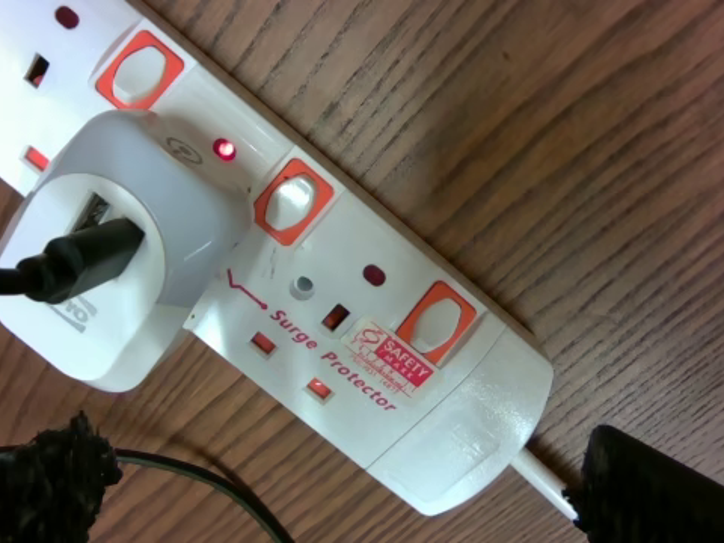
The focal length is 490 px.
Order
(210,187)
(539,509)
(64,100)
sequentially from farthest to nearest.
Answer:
(539,509)
(64,100)
(210,187)

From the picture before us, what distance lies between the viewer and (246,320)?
0.15 m

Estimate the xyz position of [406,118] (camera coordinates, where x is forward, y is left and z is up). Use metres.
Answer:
(0.150, -0.013, 0.047)

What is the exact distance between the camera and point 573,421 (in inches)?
6.76

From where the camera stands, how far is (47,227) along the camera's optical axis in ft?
0.35

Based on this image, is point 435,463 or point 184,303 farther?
point 435,463

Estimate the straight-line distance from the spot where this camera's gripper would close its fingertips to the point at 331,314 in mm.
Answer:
52

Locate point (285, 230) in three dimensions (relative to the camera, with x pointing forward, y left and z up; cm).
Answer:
(13.8, 2.2, 1.2)

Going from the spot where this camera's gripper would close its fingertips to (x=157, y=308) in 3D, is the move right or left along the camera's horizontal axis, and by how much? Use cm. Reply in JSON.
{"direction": "left", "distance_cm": 4.5}

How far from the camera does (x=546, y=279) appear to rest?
0.16 m

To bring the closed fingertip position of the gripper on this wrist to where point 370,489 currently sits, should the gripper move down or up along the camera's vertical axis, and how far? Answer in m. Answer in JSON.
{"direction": "down", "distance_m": 0.050}

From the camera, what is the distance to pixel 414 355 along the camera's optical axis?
14.2 cm

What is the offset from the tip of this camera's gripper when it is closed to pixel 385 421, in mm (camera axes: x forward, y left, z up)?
(54, -10, -11)

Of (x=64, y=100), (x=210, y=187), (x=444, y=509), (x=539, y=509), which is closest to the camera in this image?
(x=210, y=187)

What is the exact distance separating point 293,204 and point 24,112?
0.266ft

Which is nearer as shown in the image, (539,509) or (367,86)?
(367,86)

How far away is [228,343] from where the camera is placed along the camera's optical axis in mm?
150

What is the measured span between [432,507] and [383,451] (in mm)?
25

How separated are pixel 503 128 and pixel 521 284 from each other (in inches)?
1.95

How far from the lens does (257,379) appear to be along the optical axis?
0.15 metres

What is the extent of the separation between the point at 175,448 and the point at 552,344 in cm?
15.0

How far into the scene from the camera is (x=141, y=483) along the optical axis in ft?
0.67

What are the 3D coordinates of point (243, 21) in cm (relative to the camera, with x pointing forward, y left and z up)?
(14.7, 3.6, 7.6)

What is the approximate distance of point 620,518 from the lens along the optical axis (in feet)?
0.28

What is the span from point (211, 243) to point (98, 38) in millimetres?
70

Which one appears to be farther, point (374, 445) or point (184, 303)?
point (374, 445)

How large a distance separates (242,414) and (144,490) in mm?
63
